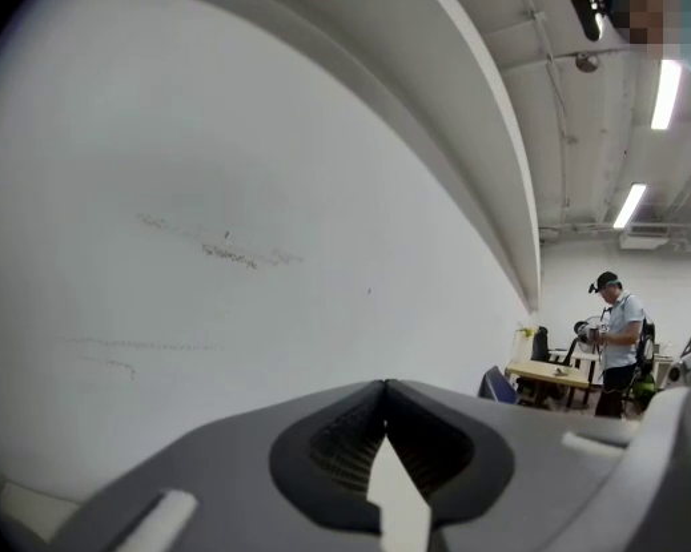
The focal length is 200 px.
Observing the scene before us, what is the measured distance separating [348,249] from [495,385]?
0.99 metres

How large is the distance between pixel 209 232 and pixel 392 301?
0.854 ft

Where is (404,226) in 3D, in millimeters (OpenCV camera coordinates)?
(100, -87, 334)

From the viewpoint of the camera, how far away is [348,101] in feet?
0.84

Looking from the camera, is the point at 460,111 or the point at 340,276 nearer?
the point at 340,276

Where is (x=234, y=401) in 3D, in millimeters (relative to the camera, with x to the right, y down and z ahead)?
(-116, 124, 174)

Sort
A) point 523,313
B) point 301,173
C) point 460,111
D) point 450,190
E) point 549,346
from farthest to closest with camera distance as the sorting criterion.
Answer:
point 549,346 > point 523,313 > point 450,190 > point 460,111 > point 301,173

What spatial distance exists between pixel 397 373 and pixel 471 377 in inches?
19.15

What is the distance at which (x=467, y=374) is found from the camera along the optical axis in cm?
55.6

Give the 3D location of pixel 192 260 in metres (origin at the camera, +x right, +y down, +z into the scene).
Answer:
(-0.136, -0.015, 0.160)

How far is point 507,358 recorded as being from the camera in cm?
112.8

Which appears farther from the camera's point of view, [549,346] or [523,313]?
[549,346]

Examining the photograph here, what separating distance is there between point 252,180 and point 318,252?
0.10 meters

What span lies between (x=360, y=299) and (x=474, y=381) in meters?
0.69

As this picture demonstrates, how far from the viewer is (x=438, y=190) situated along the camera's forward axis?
1.363ft

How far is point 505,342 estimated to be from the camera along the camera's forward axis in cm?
100.0

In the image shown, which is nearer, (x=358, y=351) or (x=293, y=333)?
(x=293, y=333)

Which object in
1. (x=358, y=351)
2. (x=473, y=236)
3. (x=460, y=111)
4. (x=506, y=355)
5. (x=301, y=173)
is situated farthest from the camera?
(x=506, y=355)

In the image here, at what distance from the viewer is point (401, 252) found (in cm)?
32.9

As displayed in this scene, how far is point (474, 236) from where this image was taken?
56.7 cm

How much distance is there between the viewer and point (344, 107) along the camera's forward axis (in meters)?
0.25

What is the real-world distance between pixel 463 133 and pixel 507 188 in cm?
27.2

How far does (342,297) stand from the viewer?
258mm
